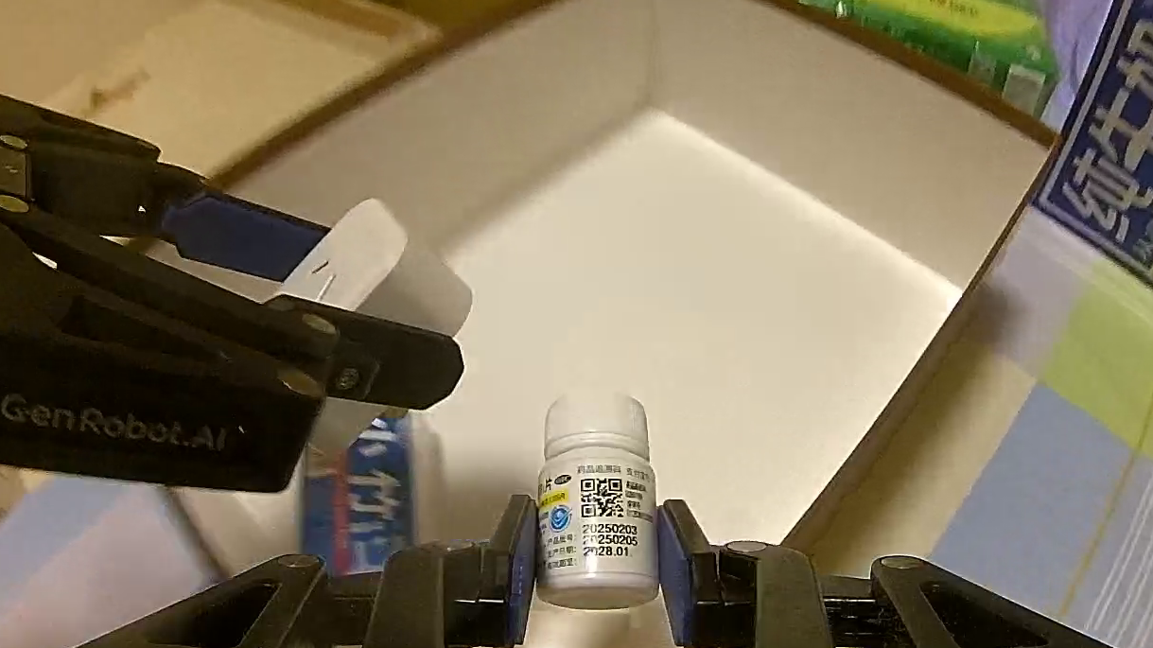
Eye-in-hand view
**Question:** A point one quarter of the way from the small white pill bottle seen at (x=597, y=506) toward the white plug adapter seen at (x=376, y=270) lies on which side of the small white pill bottle seen at (x=597, y=506), right or left?
[a] right
[b] left
**Answer:** [b] left

**Question:** The checked cloth seen at (x=1100, y=449) sits toward which compass direction, west or east, if this photo was taken with the camera level and looking north?
[a] west
[b] east
**Answer:** [b] east

**Question:** Suppose something hits the small white pill bottle seen at (x=597, y=506) on the side opposite the white plug adapter seen at (x=376, y=270). Does the small white pill bottle seen at (x=597, y=506) move right or left in the image?
[a] right
[b] left
**Answer:** [b] left

